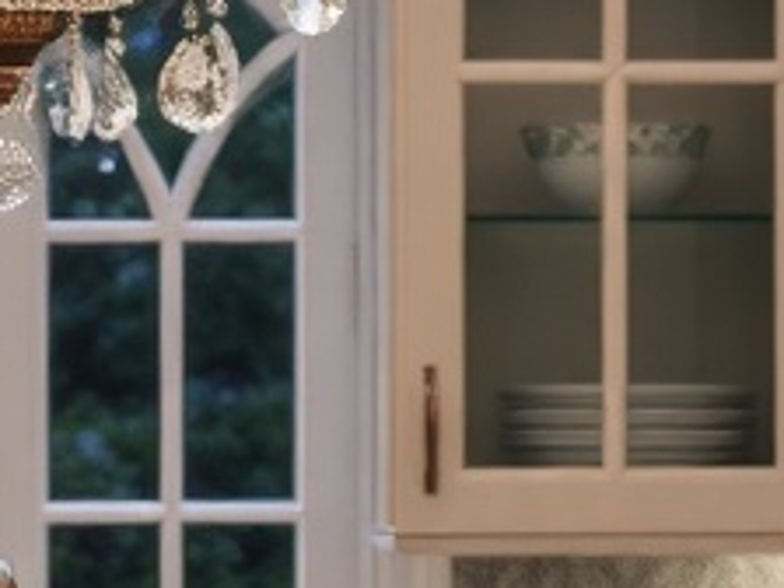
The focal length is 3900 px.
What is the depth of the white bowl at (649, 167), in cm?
407.8
